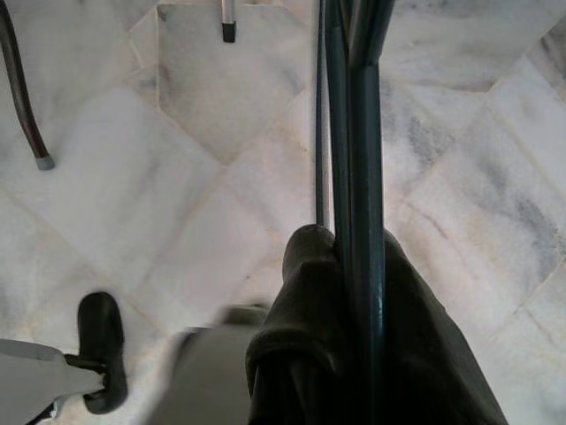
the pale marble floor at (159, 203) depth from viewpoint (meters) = 0.625
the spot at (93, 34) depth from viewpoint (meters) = 0.649
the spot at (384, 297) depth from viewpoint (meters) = 0.060
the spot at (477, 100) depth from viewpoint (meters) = 0.669
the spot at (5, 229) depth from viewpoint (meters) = 0.611
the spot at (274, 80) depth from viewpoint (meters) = 0.656
